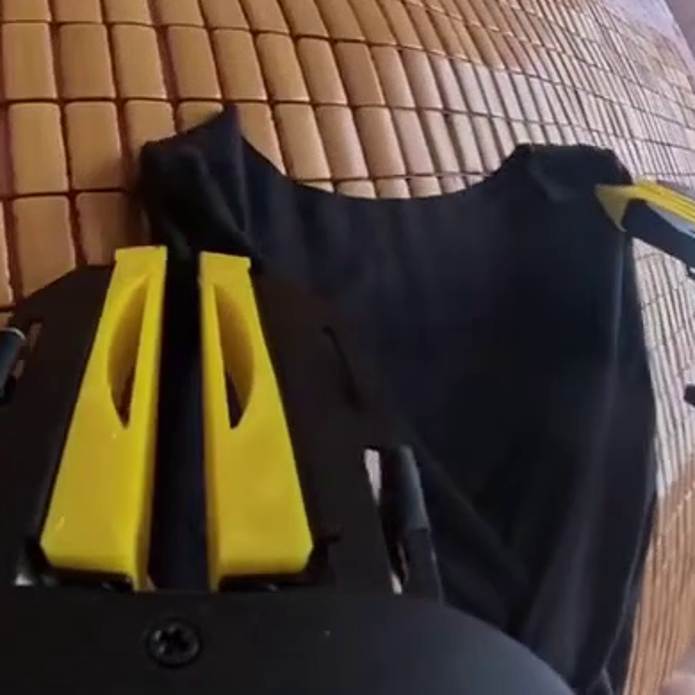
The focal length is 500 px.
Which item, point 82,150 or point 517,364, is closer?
point 82,150

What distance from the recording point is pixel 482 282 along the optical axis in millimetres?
308

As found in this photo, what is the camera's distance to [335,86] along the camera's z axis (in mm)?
264

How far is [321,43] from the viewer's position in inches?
10.35

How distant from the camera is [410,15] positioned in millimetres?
320

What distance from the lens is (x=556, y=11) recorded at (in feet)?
1.656

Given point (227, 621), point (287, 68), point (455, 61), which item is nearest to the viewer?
point (227, 621)

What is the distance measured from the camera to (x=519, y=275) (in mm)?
320

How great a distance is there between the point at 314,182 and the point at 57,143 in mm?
128

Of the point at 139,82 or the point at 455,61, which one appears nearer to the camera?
the point at 139,82

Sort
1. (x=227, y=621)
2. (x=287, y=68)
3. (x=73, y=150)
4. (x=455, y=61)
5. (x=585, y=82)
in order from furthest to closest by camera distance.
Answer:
(x=585, y=82) > (x=455, y=61) > (x=287, y=68) > (x=73, y=150) > (x=227, y=621)

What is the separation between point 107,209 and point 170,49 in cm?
9.5

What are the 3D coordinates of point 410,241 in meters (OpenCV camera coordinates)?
(0.037, -0.058, 0.279)

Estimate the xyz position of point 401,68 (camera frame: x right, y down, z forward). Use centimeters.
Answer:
(4.5, -17.9, 30.1)

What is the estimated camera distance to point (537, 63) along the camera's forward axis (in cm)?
42.6

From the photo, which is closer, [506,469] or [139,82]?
[139,82]

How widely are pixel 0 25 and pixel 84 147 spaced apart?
7.7cm

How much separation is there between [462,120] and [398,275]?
143mm

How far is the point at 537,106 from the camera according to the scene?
404mm

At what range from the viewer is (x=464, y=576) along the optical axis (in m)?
0.289

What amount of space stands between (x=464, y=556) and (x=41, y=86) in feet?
1.089

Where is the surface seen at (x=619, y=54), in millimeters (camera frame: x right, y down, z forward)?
(424, -385, 610)

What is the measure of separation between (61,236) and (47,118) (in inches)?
2.15
